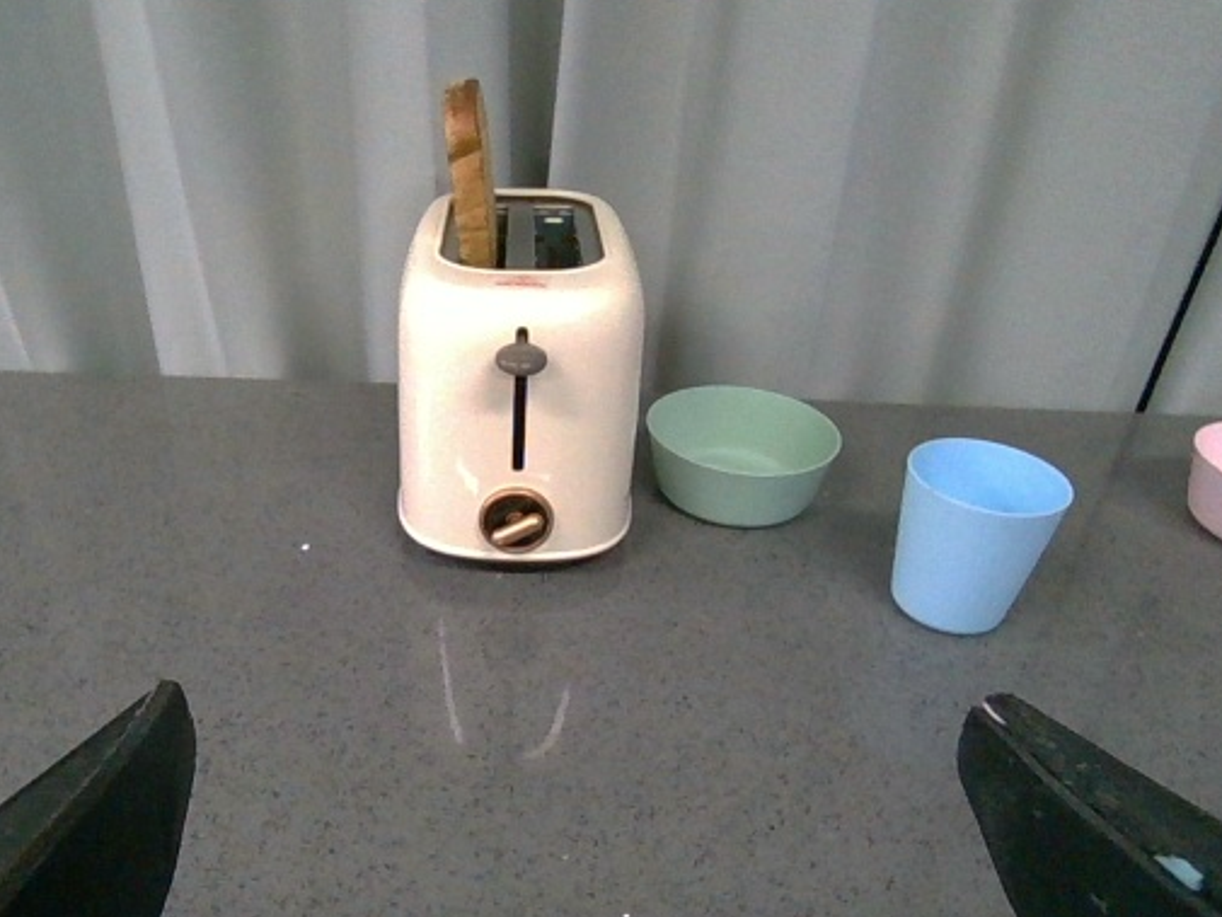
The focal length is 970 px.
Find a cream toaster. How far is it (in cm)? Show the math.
Pixel: (519, 354)
Edge pixels: (398, 376), (640, 376)
Size in the image = 640 − 398 = 242 px
Physical size ≈ 12.4 cm
Distance from the camera = focal length × physical size / size in the image = 970 × 12.4 / 242 = 49.7 cm
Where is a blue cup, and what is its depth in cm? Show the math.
Pixel: (971, 567)
Edge pixels: (919, 621), (1006, 445)
Size in the image = √((1006 − 919)² + (621 − 445)²) = 196 px
Physical size ≈ 10.6 cm
Distance from the camera = focal length × physical size / size in the image = 970 × 10.6 / 196 = 52.5 cm
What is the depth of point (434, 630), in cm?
50.5
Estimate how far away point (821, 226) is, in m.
0.676
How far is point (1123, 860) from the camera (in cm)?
7.7
